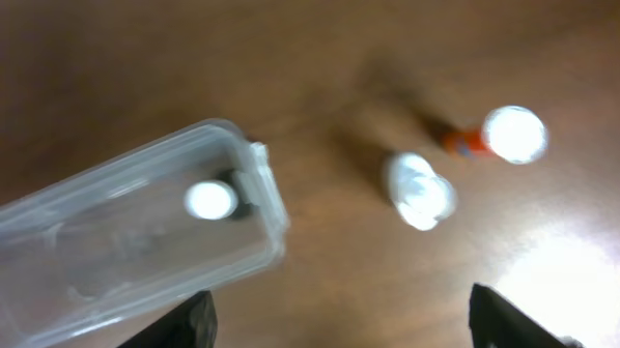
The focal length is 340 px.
fingertips → the container at column 109, row 253 = 40.9 centimetres
